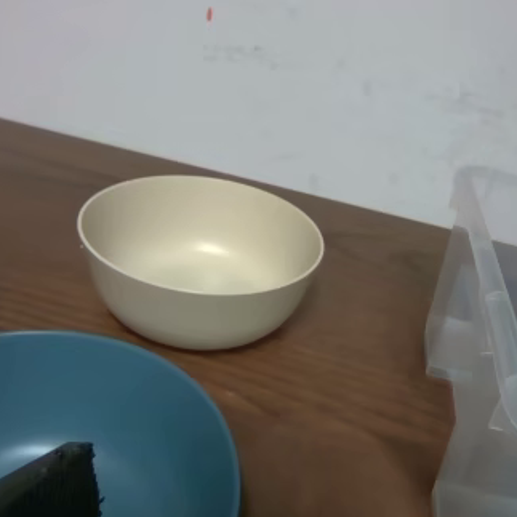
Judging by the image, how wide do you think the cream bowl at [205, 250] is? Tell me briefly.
About 15.0 cm across.
